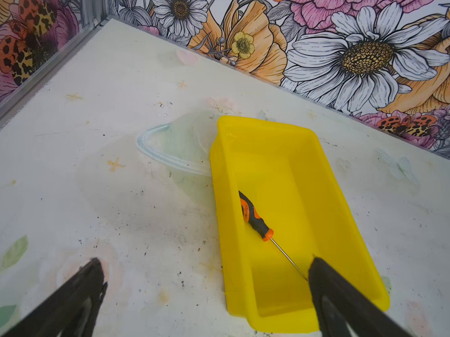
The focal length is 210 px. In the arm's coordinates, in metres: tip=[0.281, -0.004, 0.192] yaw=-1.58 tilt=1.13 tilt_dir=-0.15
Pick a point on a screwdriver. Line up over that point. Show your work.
Screwdriver: at (255, 216)
Going straight down, the gripper lands at: (158, 304)
Offset right in the picture ≈ 0.121 m
Offset up in the picture ≈ 0.097 m
Picture right, in the arm's axes = (cos(yaw), sin(yaw)) = (cos(-1.58), sin(-1.58)) = (-0.009, -1.000)
Picture up, in the arm's axes = (-sin(yaw), cos(yaw)) = (1.000, -0.009)
Move = offset right * picture right + offset up * picture up = 0.121 * (-0.009, -1.000) + 0.097 * (1.000, -0.009) = (0.096, -0.122) m
New position = tip + move = (0.281, -0.004) + (0.096, -0.122) = (0.377, -0.126) m
Distance to move = sqrt(0.096^2 + (-0.122)^2) = 0.155 m
Already lined up (within 0.02 m)? 0.155 >= 0.02, so no
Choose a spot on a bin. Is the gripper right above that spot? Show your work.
Bin: at (272, 124)
Going straight down, the gripper lands at: (158, 304)
Offset right in the picture ≈ 0.145 m
Offset up in the picture ≈ 0.227 m
Picture right, in the arm's axes = (cos(yaw), sin(yaw)) = (cos(-1.58), sin(-1.58)) = (-0.009, -1.000)
Picture up, in the arm's axes = (-sin(yaw), cos(yaw)) = (1.000, -0.009)
Move = offset right * picture right + offset up * picture up = 0.145 * (-0.009, -1.000) + 0.227 * (1.000, -0.009) = (0.226, -0.147) m
New position = tip + move = (0.281, -0.004) + (0.226, -0.147) = (0.507, -0.151) m
Distance to move = sqrt(0.226^2 + (-0.147)^2) = 0.270 m
Lined up (within 0.02 m)? 0.270 >= 0.02, so no
